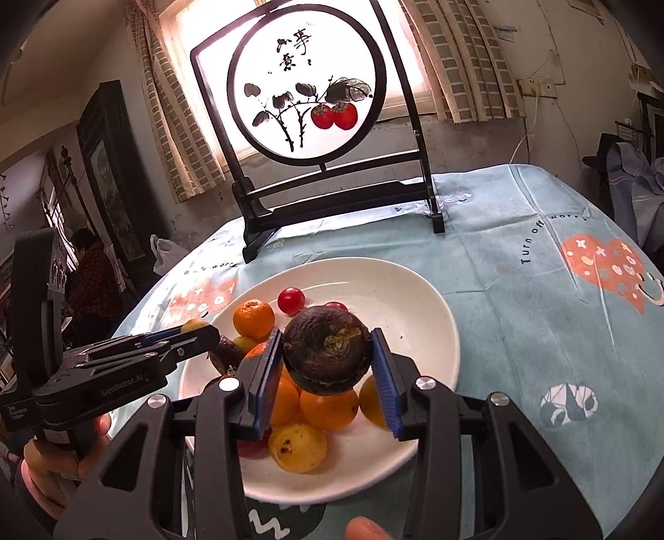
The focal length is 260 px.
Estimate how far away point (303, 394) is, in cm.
14.9
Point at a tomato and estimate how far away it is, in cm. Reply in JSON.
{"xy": [291, 298], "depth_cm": 27.5}
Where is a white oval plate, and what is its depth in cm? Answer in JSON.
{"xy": [390, 297], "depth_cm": 24.9}
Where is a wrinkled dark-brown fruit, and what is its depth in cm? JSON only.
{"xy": [328, 351], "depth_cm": 10.4}
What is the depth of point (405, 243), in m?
0.350
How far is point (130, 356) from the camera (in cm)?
10.4
